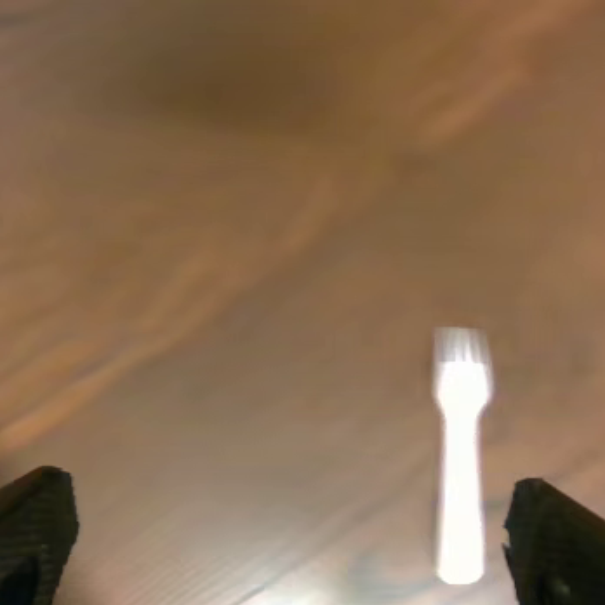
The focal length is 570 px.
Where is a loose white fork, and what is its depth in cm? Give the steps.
Pixel: (458, 454)
Edges: (463, 327), (463, 585)
Span in pixels = 585 - 327 = 258 px
True span ~ 16.1 cm
Distance from the camera = focal length * true span / span in pixels = 570 * 16.1 / 258 = 35.6 cm
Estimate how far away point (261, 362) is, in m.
0.365
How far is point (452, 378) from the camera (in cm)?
36.1
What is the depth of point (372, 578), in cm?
35.2
